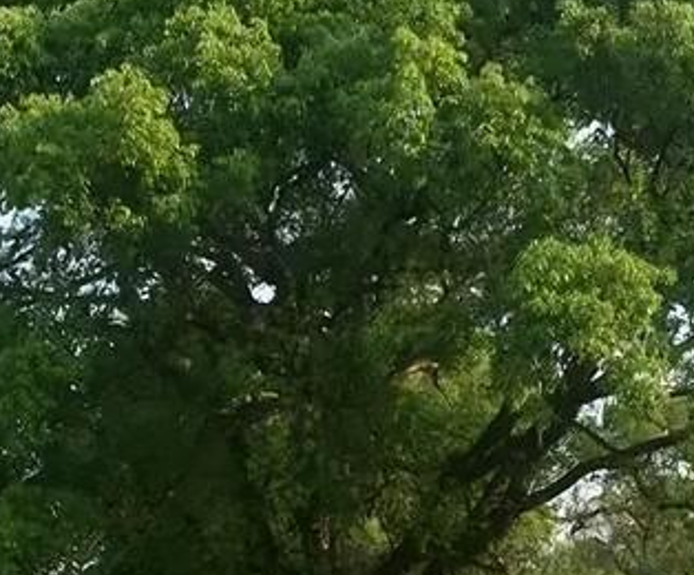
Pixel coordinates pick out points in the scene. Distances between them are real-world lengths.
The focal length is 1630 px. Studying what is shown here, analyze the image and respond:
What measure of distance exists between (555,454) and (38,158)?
6.65 metres

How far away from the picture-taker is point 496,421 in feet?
48.8

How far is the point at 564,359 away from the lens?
11832 millimetres

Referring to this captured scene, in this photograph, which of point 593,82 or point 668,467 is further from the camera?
point 668,467

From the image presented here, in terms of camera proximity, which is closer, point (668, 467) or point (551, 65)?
point (551, 65)

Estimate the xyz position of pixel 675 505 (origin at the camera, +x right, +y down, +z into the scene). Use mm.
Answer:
(2950, 1956, 14604)

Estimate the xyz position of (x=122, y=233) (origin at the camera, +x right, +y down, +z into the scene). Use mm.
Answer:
(-1656, -399, 12046)

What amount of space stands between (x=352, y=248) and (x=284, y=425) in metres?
2.36

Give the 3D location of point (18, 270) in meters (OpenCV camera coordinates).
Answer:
(-2.83, -0.14, 14.05)

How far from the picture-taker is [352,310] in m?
14.0

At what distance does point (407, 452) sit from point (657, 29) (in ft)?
17.1

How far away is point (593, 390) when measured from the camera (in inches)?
500

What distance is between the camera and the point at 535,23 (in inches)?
521

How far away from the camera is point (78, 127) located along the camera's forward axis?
11.8m

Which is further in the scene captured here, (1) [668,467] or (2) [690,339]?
(1) [668,467]

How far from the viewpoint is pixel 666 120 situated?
12.5m

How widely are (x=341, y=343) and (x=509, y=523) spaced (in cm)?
286

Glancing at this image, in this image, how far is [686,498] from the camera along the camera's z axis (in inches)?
580

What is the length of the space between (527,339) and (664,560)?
8685 millimetres

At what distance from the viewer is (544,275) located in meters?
11.2

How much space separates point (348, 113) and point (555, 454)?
17.9 feet
